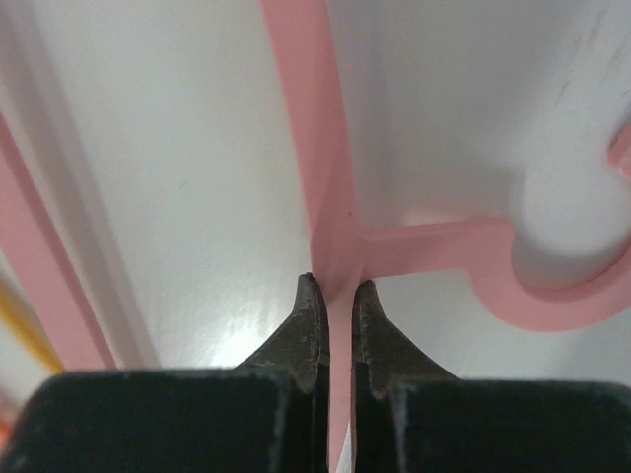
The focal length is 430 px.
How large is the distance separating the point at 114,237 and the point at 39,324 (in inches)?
2.35

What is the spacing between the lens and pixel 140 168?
0.495 ft

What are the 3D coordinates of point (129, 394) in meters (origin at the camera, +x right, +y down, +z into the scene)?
(-0.014, 0.012, 0.034)

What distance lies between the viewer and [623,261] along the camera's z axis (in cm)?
15.0

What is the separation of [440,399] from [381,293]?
138mm

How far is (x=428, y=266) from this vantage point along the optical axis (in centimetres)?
14.2

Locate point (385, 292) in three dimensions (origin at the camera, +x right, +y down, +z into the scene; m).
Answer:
(0.028, 0.022, 0.169)

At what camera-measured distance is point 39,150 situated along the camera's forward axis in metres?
0.15

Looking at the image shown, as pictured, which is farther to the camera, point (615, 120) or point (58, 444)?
point (615, 120)

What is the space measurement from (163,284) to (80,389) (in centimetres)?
14.7

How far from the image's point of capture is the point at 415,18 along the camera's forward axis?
4.73 inches

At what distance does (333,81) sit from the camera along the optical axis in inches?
4.77

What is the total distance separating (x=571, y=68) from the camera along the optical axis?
0.403 feet

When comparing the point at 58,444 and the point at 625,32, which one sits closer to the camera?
the point at 58,444

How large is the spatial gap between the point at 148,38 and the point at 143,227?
6.6 centimetres

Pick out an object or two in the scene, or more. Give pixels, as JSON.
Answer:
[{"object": "lone pink hanger", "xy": [331, 148]}]

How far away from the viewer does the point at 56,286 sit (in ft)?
0.56

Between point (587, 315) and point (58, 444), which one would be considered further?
point (587, 315)
